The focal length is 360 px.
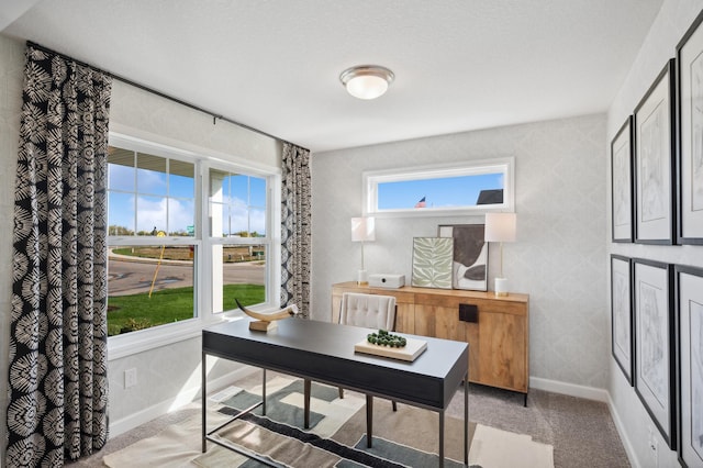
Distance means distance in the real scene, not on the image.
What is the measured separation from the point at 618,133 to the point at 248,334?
2.84m

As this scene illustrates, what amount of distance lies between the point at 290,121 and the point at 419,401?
270 centimetres

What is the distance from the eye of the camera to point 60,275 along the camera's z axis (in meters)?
2.13

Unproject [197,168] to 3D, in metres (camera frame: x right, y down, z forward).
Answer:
(-1.39, -0.59, 3.26)

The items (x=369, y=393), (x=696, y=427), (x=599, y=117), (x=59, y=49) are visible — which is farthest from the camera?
(x=599, y=117)

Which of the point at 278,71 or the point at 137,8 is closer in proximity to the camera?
the point at 137,8

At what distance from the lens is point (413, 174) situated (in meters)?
4.02

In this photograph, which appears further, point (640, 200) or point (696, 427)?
point (640, 200)

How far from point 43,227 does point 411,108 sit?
2.68 m

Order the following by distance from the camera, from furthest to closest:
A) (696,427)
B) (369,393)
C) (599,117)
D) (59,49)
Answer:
(599,117) > (59,49) > (369,393) > (696,427)

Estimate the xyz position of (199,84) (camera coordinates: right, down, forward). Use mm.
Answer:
(-1097, -1081, 2611)

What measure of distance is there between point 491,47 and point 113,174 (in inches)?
107

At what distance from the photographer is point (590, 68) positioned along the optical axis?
234 cm

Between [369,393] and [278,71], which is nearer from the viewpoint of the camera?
[369,393]

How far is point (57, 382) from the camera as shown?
6.79ft

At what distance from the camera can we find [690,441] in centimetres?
130

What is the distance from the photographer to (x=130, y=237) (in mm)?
2723

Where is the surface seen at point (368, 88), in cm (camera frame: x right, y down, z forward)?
(11, -97, 241)

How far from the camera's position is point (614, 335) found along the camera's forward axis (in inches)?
107

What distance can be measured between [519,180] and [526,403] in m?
1.99

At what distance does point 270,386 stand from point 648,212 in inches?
122

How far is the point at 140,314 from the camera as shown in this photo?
18.9ft

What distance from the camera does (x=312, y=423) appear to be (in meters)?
2.67
